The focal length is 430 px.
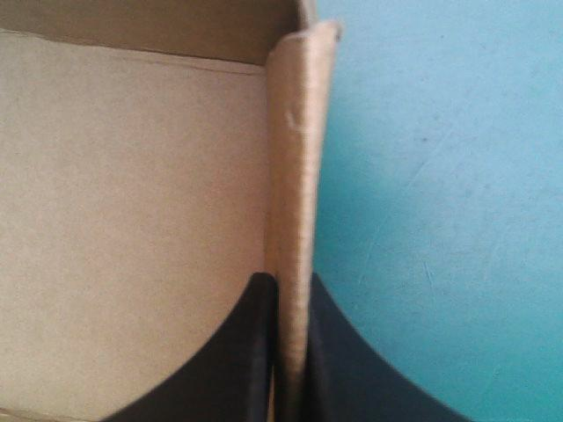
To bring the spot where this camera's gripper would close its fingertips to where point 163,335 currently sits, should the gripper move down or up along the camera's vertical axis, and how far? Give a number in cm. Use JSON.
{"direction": "down", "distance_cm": 3.3}

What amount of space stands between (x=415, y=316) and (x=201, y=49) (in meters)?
0.141

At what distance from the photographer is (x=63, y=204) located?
187 millimetres

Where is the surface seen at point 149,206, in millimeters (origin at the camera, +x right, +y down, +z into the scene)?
(-55, 7, 184)

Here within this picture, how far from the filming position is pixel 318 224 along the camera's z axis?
0.604ft

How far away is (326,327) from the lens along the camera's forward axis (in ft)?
0.292

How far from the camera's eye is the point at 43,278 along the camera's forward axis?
0.195 m

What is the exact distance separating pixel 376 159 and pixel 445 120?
0.099ft

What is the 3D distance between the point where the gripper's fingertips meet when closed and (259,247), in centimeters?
6.3

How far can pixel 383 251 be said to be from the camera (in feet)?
0.604

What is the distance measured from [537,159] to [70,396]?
0.230m

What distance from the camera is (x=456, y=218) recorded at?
17.9 centimetres

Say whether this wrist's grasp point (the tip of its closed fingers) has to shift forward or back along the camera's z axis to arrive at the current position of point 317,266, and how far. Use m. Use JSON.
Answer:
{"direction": "forward", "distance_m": 0.065}

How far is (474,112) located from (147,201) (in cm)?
13.7

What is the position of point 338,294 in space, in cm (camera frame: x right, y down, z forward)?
(2.5, 4.5, 19.0)

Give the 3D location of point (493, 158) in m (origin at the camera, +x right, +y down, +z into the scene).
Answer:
(0.084, -0.013, 0.173)

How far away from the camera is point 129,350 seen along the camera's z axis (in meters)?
0.198

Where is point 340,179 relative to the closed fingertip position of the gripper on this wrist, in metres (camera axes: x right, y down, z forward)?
(0.024, -0.037, 0.057)

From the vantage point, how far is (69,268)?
7.61 inches

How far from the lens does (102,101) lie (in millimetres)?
177

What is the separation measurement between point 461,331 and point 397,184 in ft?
0.231

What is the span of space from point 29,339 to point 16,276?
31 mm
